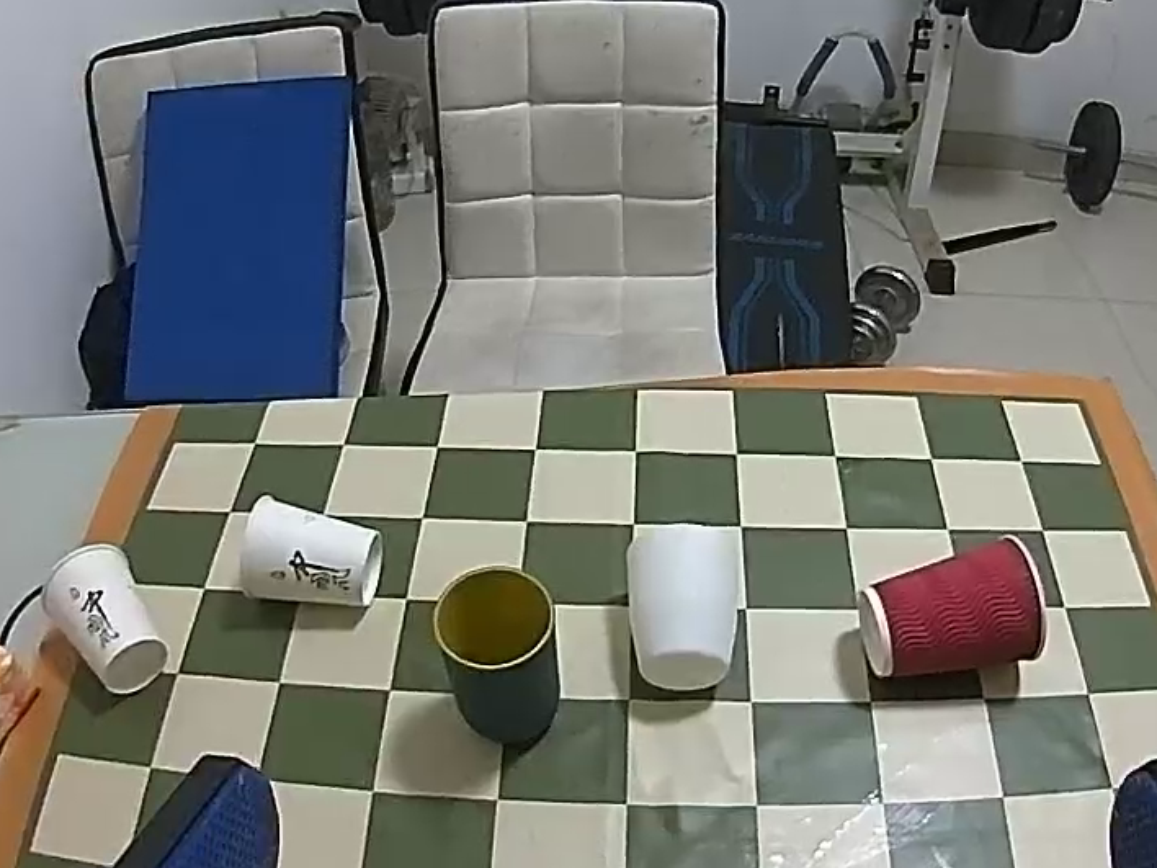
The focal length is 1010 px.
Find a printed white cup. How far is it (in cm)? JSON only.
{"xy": [97, 608], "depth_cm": 60.7}
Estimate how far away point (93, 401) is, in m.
1.276
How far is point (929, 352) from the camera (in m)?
2.102
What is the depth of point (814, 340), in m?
1.886
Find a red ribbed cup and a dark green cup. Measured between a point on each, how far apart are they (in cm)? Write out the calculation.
Red ribbed cup: pixel (968, 608), depth ≈ 63.5 cm
Dark green cup: pixel (497, 617), depth ≈ 60.6 cm
Gap in the image plane ≈ 29.9 cm
Depth gap = 63.5 − 60.6 = 2.9 cm
Distance = √(gap in the image plane² + depth gap²) = √(29.9² + 2.9²) = 30.0 cm
